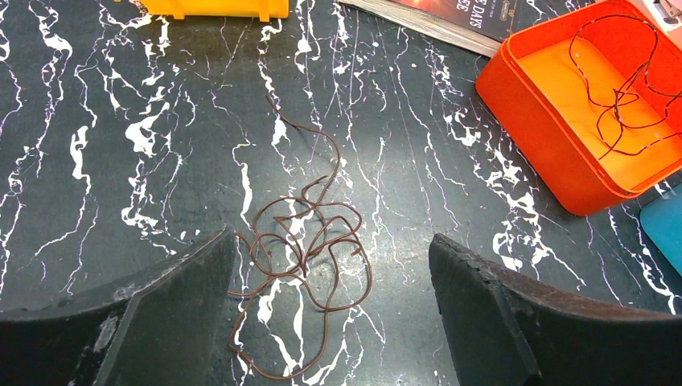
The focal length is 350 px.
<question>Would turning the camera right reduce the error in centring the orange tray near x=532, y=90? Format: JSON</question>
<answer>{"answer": "yes"}</answer>
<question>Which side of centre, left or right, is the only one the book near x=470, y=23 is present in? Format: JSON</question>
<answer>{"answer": "right"}</answer>
